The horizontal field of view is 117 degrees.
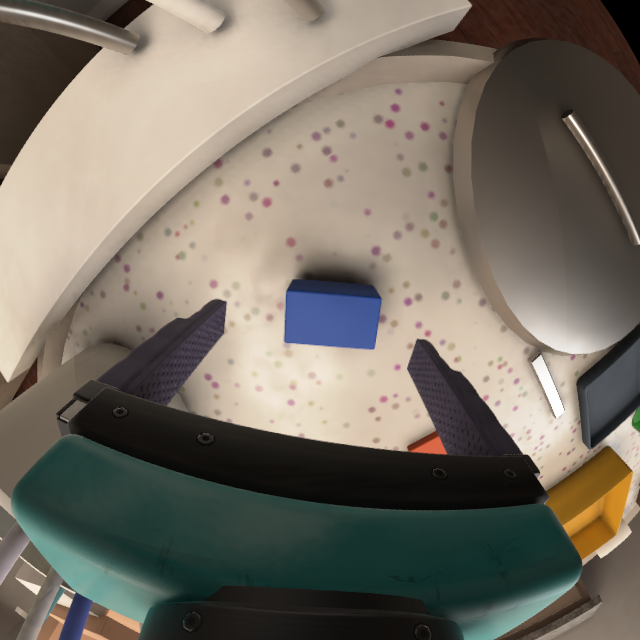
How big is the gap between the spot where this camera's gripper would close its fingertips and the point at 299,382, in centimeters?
12.3

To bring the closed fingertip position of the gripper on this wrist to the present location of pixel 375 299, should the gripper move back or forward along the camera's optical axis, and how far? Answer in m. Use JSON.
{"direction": "forward", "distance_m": 0.033}

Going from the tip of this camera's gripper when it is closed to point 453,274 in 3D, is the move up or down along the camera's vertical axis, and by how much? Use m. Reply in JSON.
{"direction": "up", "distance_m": 0.054}

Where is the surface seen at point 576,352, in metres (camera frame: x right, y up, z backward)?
(0.292, -0.037, -0.274)

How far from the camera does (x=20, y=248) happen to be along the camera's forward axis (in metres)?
0.213

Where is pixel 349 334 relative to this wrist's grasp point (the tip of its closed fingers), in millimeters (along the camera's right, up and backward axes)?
(24, -1, -43)

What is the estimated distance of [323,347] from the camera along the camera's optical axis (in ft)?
0.996

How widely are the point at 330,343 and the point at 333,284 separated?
0.172ft

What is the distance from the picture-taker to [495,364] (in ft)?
1.007

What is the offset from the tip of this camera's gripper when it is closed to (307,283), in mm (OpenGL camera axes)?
(-11, 42, -58)

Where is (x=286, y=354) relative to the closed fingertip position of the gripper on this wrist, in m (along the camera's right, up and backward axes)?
(-0.033, -0.023, -0.099)

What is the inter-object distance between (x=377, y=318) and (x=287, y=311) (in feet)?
0.233

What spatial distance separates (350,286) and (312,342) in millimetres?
59

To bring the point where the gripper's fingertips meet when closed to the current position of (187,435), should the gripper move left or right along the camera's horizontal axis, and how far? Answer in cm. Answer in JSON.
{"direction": "left", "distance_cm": 3.1}

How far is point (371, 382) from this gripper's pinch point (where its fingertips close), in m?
0.131

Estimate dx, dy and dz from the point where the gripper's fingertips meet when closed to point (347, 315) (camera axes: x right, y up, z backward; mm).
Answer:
(22, 14, -37)

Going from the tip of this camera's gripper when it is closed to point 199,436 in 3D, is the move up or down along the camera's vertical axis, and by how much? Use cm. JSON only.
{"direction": "down", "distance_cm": 1.7}

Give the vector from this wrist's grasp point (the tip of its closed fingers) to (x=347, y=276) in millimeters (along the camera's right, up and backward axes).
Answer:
(25, 50, -73)

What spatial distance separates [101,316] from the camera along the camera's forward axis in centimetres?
29.9

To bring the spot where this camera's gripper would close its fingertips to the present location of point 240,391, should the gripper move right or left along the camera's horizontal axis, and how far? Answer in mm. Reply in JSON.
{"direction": "left", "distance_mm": 85}
